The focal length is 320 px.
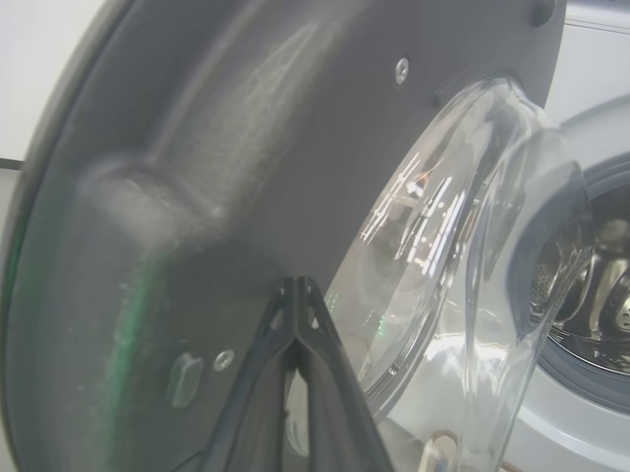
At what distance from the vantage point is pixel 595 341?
0.422m

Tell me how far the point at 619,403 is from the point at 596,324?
4.01 inches

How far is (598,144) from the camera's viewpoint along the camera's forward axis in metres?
0.353

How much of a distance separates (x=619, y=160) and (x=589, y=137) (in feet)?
0.124

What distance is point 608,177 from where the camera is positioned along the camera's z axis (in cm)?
35.5

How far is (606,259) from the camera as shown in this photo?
1.296 ft

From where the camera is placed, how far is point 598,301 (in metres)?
0.411

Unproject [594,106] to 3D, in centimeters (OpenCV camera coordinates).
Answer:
(29.9, -13.9, 34.4)

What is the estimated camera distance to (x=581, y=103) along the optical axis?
35.2 centimetres

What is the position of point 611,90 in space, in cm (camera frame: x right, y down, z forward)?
(30.9, -15.2, 33.3)

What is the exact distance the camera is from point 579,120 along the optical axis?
35.6 cm

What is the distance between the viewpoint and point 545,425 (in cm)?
46.2

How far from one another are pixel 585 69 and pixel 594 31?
0.124ft

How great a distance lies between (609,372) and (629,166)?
260 mm

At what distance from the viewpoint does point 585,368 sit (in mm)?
428

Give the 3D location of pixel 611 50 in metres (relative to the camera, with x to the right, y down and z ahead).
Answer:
(0.305, -0.191, 0.325)
